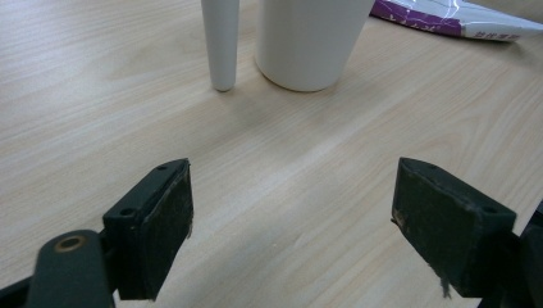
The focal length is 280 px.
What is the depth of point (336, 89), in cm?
21.8
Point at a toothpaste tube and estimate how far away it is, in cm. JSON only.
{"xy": [447, 17], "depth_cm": 27.3}
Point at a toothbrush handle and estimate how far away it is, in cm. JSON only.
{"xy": [224, 17], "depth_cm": 15.0}
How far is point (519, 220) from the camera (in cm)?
17.1
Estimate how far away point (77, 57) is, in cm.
20.0
